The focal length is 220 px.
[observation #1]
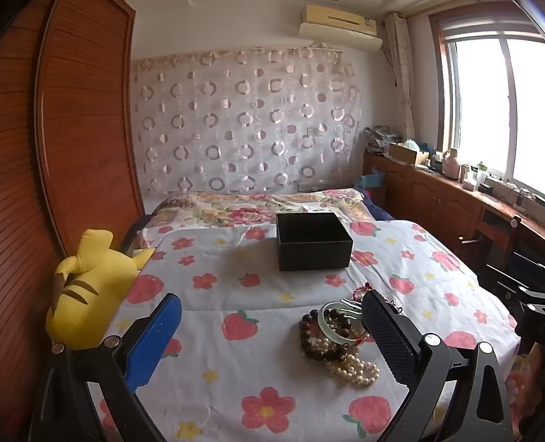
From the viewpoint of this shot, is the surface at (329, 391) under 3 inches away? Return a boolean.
False
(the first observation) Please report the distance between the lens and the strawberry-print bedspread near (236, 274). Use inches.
Approx. 14.9 inches.
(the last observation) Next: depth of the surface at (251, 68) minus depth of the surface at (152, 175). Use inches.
Approx. -10.8 inches.
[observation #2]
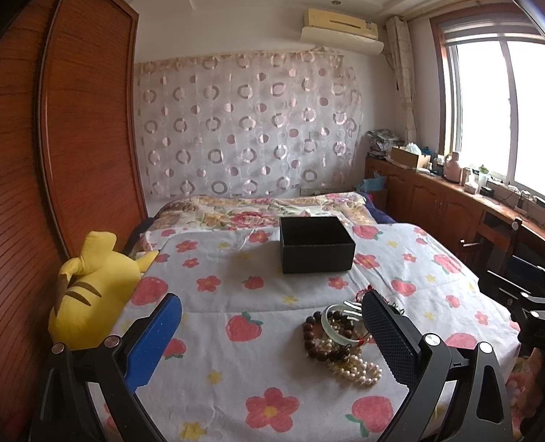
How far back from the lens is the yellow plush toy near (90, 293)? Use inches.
Approx. 16.9 inches.
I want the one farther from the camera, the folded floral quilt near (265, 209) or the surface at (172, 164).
The surface at (172, 164).
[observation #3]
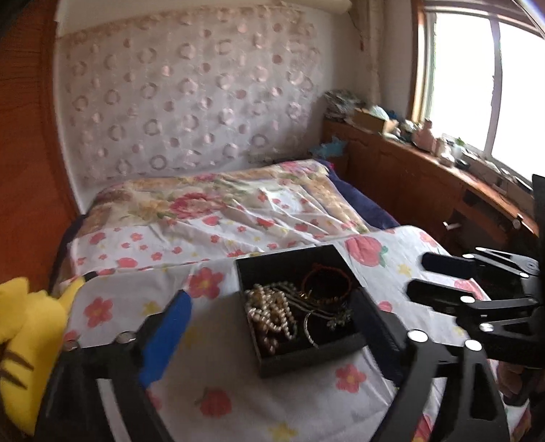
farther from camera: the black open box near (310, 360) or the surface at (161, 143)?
The surface at (161, 143).
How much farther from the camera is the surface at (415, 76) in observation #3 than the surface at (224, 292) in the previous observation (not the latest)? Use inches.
37.9 inches.
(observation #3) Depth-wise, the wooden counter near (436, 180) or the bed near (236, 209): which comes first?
The bed.
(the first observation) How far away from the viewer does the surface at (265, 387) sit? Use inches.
Approx. 7.5 inches.
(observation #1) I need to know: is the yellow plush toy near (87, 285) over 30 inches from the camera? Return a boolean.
False
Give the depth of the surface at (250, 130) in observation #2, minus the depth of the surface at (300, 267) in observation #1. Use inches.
65.3 inches.
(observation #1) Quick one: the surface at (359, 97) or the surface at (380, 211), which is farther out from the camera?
The surface at (359, 97).
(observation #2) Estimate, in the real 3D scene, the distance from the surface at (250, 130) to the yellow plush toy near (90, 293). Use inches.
Approx. 76.8 inches.
